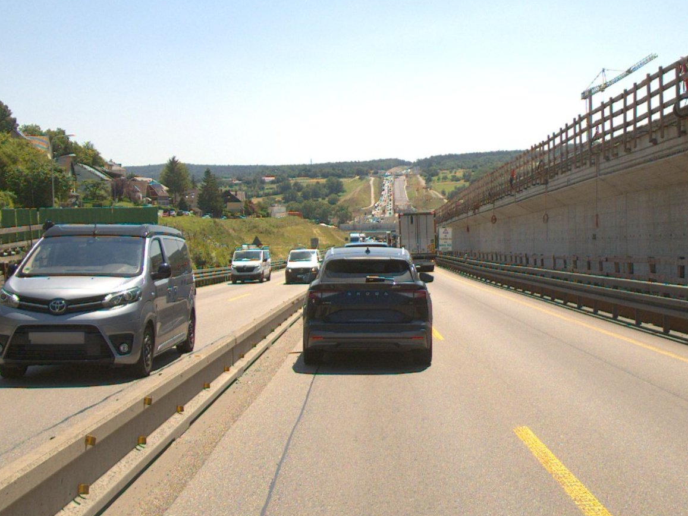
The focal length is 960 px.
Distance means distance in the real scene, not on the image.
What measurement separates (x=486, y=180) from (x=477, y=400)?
57654mm

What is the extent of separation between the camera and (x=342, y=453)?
7541 mm

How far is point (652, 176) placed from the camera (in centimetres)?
2906

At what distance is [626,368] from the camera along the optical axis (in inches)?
499

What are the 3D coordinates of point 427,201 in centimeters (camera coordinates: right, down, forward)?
(584, -376, 6677)

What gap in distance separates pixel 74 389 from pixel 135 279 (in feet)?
7.17

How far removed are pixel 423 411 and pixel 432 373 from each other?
3.14 meters

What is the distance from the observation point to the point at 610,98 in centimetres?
3106

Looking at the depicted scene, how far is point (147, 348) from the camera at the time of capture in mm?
13043

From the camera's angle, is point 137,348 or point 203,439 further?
point 137,348

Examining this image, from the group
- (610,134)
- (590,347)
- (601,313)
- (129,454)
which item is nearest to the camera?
(129,454)

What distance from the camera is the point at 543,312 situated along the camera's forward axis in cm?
2433

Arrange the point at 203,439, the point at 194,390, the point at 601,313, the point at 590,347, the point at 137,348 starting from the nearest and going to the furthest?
1. the point at 203,439
2. the point at 194,390
3. the point at 137,348
4. the point at 590,347
5. the point at 601,313

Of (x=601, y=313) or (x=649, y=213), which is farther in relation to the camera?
(x=649, y=213)

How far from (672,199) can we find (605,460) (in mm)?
23169

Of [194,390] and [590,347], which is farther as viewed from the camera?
[590,347]

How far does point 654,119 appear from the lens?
2688cm

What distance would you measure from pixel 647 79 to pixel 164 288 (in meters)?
17.9

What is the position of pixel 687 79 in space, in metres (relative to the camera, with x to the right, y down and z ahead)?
(8.71, -4.32, 23.93)

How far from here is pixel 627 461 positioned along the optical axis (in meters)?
7.09

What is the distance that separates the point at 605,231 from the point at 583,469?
3146 centimetres

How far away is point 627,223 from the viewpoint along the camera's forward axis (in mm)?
33861

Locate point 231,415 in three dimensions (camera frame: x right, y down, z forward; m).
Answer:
(-1.09, 1.45, 9.36)
